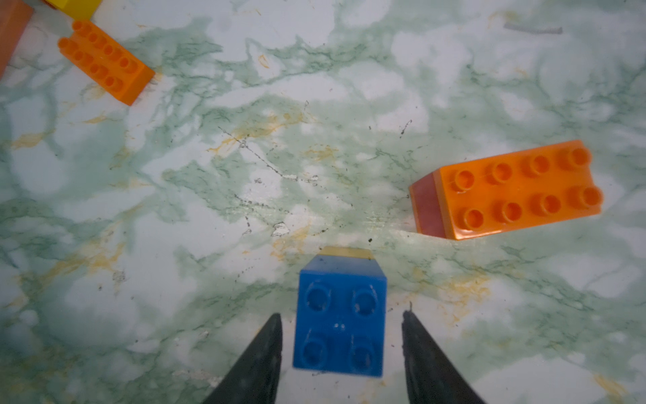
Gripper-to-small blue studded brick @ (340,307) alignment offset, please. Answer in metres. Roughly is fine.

0.00 m to the left / 0.02 m up

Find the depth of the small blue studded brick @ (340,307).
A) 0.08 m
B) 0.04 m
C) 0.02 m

A) 0.08 m

